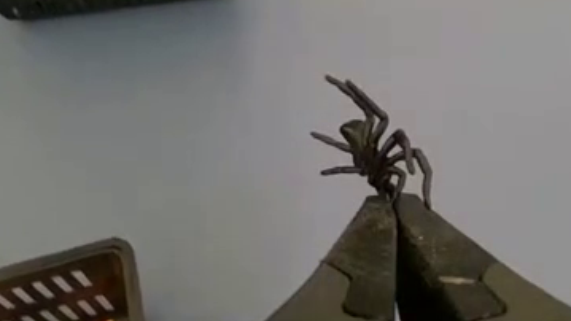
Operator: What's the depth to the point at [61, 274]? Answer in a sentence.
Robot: The depth of the point at [61, 274] is 192 millimetres.
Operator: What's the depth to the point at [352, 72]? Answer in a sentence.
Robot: The depth of the point at [352, 72] is 285 millimetres.
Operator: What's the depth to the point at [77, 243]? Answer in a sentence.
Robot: The depth of the point at [77, 243] is 247 millimetres.
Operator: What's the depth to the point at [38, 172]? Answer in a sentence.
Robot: The depth of the point at [38, 172] is 263 millimetres.
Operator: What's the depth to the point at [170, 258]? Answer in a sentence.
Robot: The depth of the point at [170, 258] is 242 millimetres.
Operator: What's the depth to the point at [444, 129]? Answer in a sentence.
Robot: The depth of the point at [444, 129] is 268 millimetres.
